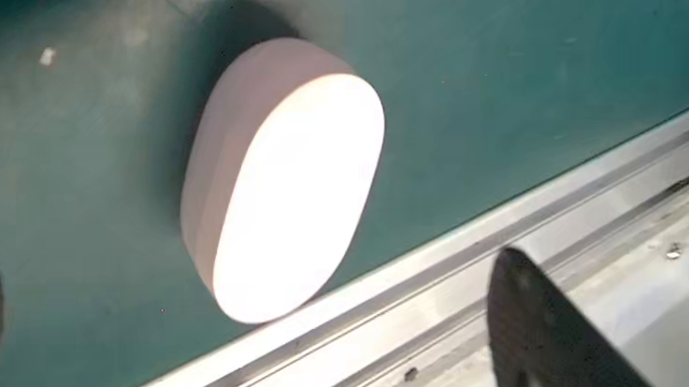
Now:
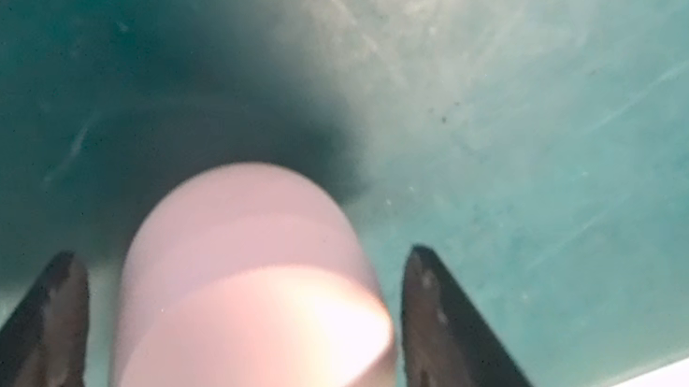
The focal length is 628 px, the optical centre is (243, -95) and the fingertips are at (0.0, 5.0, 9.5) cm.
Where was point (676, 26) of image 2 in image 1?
out of view
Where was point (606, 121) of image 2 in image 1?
[461, 42]
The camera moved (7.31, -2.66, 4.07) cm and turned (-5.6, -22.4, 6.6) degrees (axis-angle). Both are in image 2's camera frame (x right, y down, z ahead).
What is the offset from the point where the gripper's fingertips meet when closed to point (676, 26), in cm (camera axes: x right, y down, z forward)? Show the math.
Same point in image 1: out of view, so can't triangulate
Estimated depth ≈ 11.0 cm
Right of the camera = (x - centre x) × depth / focal length = (676 - 243) × 11.0 / 628 = 7.6 cm
Down from the camera = (y - centre y) × depth / focal length = (26 - (-95)) × 11.0 / 628 = 2.1 cm
From the fingertips = (right, down, depth) - fingertips = (7.6, 2.1, 11.0) - (0.0, 5.0, 9.5) = (7.6, -2.9, 1.5) cm
Is that point where the fingertips would close? no
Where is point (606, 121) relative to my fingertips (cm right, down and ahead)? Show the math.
Same point in image 1: (461, 42)
Lens distortion: small
With the camera's turn undone = (461, 42) rotated by (5.6, 22.4, -6.6) degrees = (808, -43)
Parallax in x = 808 - 606 = 202 px
Pixels from centre = 808 - 243 = 565 px
Depth = (focal length × move right - pixels from centre × move ahead) / parallax = (628 × 7.31 - 565 × 4.07) / 202 = (4590.68 - 2299.55) / 202 = 2291.13 / 202 = 11.3 cm
Right of the camera ≈ 6.5 cm
Down from the camera ≈ 3.6 cm
From the fingertips = (right, down, depth) - fingertips = (6.5, 3.6, 11.3) - (0.0, 5.0, 9.5) = (6.5, -1.4, 1.8) cm
Is that point where the fingertips would close? no
